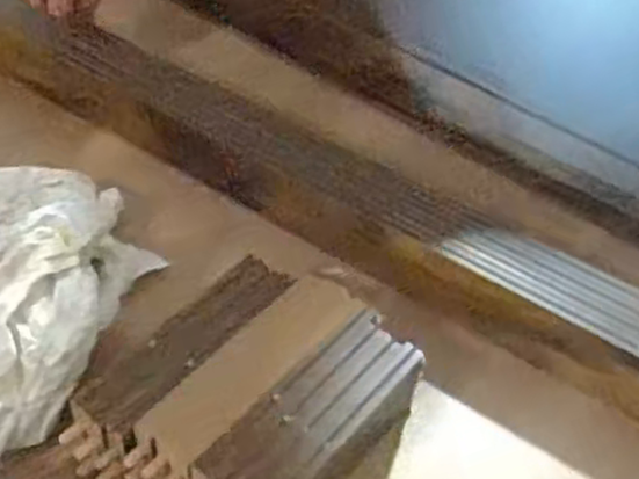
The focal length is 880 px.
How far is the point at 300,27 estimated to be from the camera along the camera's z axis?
980mm

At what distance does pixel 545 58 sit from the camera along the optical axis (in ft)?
2.660

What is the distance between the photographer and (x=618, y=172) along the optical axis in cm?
78.7

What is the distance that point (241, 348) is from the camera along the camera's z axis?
60.0cm

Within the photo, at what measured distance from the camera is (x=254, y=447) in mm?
555

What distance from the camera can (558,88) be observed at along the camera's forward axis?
2.642 feet

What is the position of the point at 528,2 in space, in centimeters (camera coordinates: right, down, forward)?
(18.4, -21.2, 80.6)

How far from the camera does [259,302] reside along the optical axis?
2.067ft

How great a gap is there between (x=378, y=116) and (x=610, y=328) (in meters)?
0.374

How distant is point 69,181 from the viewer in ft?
2.433

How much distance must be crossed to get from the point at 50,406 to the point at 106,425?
4.9 cm

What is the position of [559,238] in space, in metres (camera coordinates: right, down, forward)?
(0.220, -0.001, 0.839)

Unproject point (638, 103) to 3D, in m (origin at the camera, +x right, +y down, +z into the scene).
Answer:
(0.265, -0.114, 0.764)

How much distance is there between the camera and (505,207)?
869 millimetres

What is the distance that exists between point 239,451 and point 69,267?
175 mm
